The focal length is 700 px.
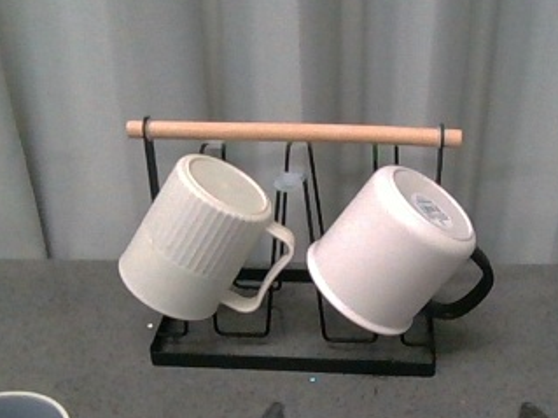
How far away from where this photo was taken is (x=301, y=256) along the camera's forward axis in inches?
24.99

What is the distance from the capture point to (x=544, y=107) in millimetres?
627

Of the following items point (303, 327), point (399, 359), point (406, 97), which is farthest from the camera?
point (406, 97)

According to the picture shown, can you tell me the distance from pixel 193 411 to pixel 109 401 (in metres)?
0.065

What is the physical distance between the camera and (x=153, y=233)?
490 millimetres

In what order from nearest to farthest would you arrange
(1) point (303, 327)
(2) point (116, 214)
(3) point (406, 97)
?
(1) point (303, 327) → (3) point (406, 97) → (2) point (116, 214)

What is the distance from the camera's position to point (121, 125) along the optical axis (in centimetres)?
64.4

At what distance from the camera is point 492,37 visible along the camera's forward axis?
62.9 cm

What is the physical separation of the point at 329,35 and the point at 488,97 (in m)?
0.161

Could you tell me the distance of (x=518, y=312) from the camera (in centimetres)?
60.8

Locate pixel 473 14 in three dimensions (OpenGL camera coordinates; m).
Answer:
(0.171, 0.170, -0.614)

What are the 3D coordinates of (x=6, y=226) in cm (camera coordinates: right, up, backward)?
(-26.6, -1.8, -70.2)

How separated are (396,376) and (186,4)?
355 millimetres

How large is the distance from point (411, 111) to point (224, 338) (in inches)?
10.41

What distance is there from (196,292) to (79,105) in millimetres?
247

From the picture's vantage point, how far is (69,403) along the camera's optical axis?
1.701 ft

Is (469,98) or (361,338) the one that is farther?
(469,98)

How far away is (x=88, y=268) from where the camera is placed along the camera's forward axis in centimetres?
69.5

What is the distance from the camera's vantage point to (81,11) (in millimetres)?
605

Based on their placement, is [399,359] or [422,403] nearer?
[422,403]

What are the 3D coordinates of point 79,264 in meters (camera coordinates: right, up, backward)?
(-0.196, -0.056, -0.702)

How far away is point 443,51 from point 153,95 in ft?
0.842
